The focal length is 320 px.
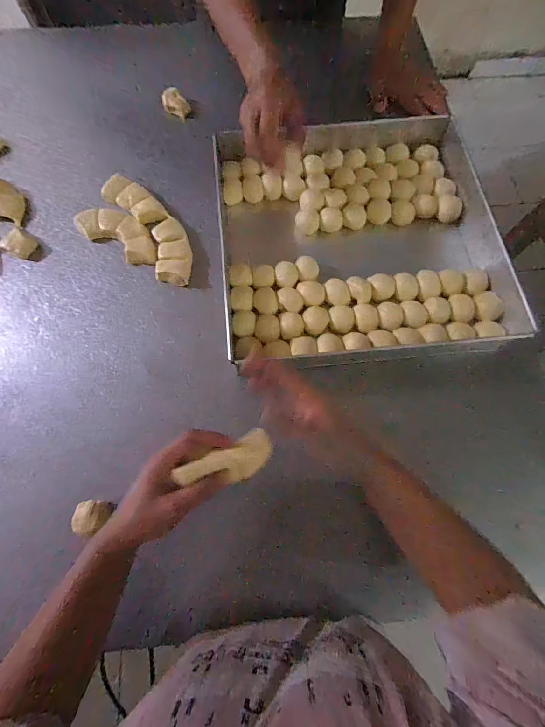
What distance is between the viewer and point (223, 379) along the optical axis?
0.505 m

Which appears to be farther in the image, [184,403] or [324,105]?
[324,105]

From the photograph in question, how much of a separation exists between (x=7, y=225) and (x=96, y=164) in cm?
25.2

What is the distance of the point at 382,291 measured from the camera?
489 mm

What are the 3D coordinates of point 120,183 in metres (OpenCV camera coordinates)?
(-0.266, -0.315, 0.553)

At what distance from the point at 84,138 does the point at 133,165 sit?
10.4cm

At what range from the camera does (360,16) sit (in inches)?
26.74

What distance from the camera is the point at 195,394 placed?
50.0 centimetres

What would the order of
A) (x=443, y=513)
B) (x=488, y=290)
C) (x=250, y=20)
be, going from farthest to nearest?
(x=250, y=20)
(x=488, y=290)
(x=443, y=513)

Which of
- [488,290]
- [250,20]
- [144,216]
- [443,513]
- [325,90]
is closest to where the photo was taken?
[443,513]

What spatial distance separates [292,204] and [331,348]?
272 mm

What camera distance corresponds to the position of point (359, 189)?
540 millimetres

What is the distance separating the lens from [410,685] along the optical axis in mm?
225

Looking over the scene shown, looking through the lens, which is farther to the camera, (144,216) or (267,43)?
(267,43)

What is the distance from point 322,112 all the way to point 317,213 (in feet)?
1.499

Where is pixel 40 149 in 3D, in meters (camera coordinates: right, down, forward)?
(-0.464, -0.429, 0.632)

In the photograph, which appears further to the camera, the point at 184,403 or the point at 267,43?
the point at 267,43

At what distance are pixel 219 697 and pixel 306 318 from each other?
1.316 feet

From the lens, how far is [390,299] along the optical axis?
489mm

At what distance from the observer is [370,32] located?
696 mm

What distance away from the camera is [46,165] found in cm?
62.1

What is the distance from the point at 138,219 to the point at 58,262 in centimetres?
15.0

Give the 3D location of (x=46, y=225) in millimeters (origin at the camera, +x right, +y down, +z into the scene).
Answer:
(-390, -238, 546)
